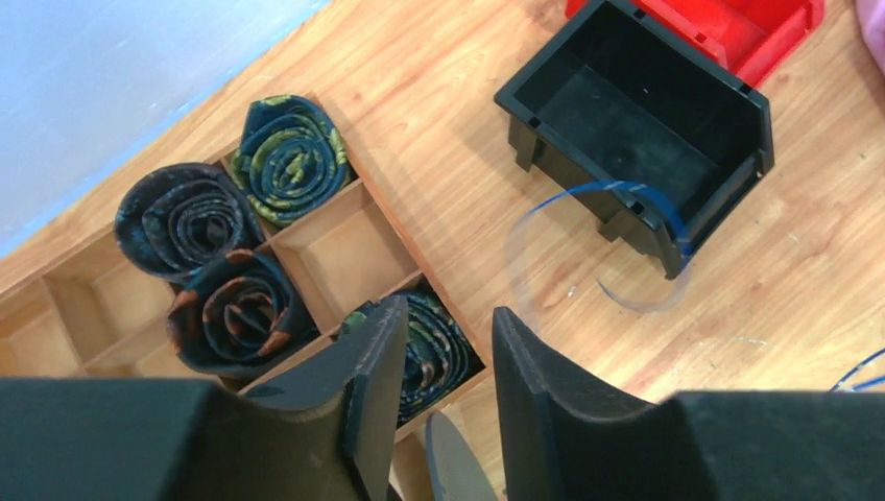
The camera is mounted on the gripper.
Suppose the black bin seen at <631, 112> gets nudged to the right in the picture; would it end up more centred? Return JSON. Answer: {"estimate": "no"}
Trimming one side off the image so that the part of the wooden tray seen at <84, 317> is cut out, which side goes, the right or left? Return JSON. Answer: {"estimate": "left"}
